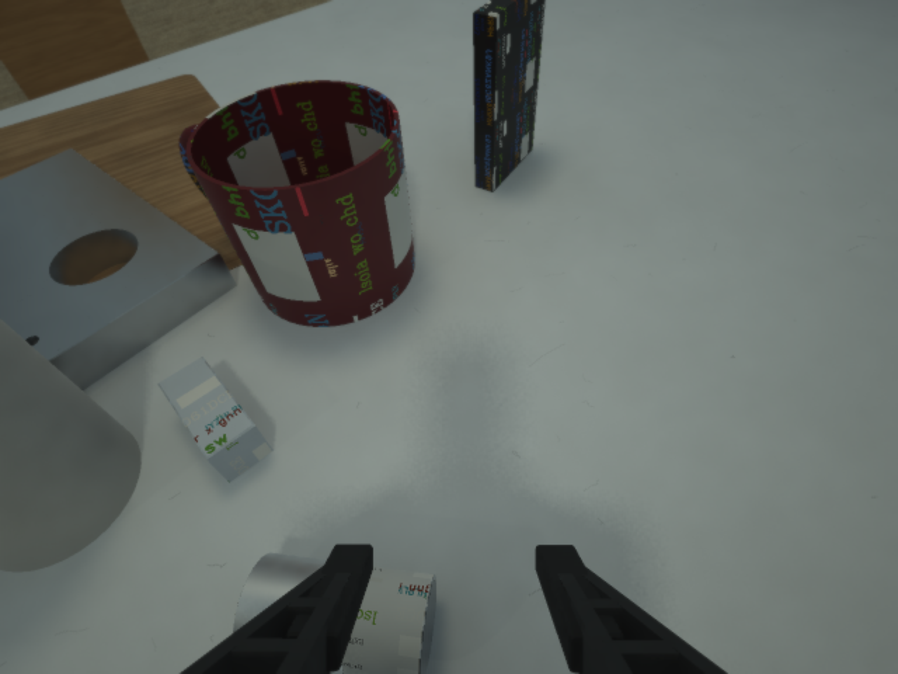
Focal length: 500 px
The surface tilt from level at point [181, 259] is 0°.
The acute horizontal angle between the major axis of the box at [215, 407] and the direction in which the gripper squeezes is 47°.
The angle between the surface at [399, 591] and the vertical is 64°.
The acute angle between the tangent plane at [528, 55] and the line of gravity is 0°.
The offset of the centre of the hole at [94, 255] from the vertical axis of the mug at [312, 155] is 13.3cm.
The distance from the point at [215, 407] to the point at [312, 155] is 16.3cm.
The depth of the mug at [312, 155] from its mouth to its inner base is 8.1cm.
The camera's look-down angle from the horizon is 51°.
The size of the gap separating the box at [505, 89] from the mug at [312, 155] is 6.7cm.
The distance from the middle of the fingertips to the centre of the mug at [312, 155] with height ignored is 20.5cm.
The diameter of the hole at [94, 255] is 4.8cm.
